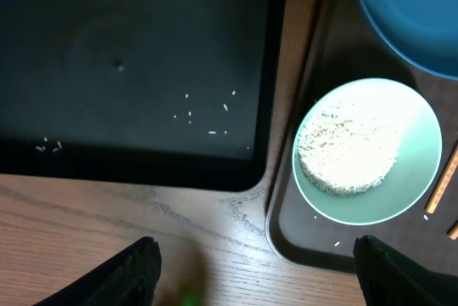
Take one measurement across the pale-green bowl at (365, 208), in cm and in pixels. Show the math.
True size ~ 12.0 cm
Edges: (312, 206), (422, 96)
Size in pixels = sqrt((422 - 312)**2 + (206 - 96)**2) = 156 px
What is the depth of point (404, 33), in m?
0.236
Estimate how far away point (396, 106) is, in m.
0.235
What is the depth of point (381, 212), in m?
0.239
